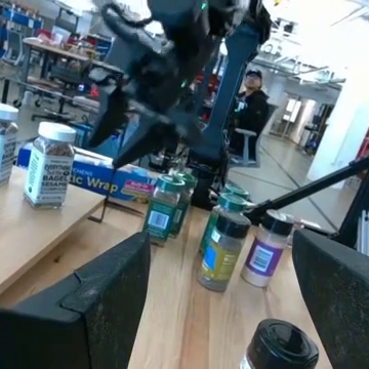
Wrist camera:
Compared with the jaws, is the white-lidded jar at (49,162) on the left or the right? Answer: Left
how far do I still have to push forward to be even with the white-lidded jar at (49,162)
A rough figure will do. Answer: 0.32m
